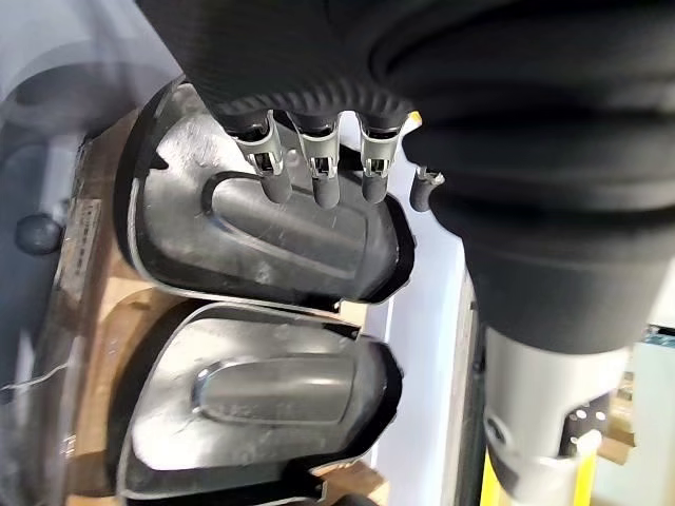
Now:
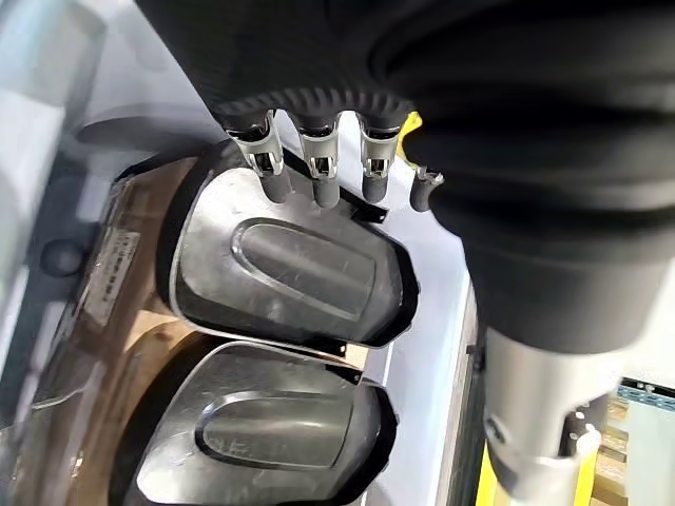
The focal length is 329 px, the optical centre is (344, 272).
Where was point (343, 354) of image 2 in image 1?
[337, 310]
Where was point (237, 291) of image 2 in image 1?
[216, 252]
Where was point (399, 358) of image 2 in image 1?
[399, 310]
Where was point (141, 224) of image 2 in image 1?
[102, 189]
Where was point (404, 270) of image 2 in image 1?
[398, 224]
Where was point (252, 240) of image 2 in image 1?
[225, 197]
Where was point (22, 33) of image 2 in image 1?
out of view
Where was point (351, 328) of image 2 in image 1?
[347, 286]
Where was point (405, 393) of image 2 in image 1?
[408, 344]
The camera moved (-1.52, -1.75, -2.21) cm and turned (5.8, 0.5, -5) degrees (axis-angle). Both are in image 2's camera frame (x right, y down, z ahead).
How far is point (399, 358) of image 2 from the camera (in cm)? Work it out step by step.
Match in image 1: (399, 310)
Lens distortion: small
Without the rotation = (399, 310) rotated by (-5.8, -0.5, 5) degrees = (392, 349)
Shift in y = 349 − 358 = -9 px, too small to triangulate
Depth by eye ≈ 54.0 cm
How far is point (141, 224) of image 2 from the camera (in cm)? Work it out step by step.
Match in image 1: (102, 189)
Lens distortion: small
Without the rotation = (102, 189) rotated by (-5.8, -0.5, 5) degrees = (110, 203)
Shift in x = 110 − 141 = -31 px
Pixels from centre = 110 − 344 = -234 px
Depth = (focal length × move right − pixels from centre × move ahead) / shift = (329 × (-1.52) − (-234) × (-2.21)) / (-31) = (-500.08 − 517.14) / (-31) = -1017.22 / (-31) = 32.8 cm
